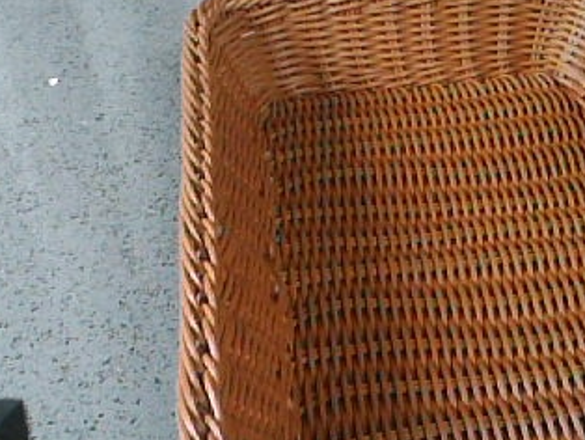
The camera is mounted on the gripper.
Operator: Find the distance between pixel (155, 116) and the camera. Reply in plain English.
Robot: That's 52.5 cm.
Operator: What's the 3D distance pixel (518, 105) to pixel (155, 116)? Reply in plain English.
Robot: That's roughly 20.4 cm.
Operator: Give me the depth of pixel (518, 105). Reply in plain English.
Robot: I'd estimate 49.1 cm.
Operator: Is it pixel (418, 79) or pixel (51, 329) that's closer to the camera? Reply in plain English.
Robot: Pixel (51, 329) is closer.
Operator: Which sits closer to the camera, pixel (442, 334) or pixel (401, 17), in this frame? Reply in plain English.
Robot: Pixel (442, 334), I think.
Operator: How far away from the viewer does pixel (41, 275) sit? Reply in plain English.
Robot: Approximately 44.3 cm.
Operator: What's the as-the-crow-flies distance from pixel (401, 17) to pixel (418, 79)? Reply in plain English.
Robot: Around 3.7 cm.
